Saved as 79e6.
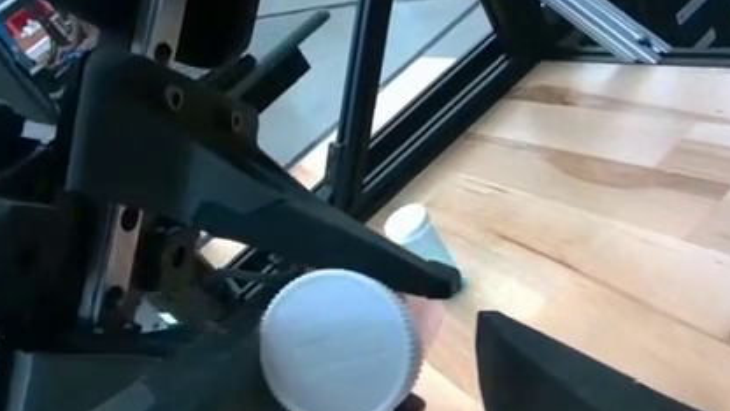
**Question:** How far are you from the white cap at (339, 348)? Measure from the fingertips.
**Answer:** 0.021 m

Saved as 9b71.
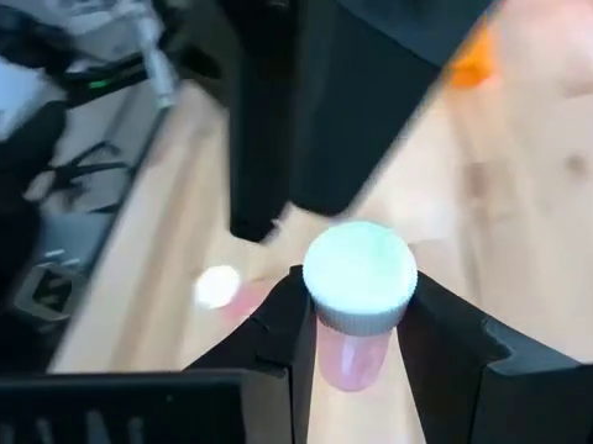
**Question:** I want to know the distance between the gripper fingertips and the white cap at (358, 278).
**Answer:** 0.022 m

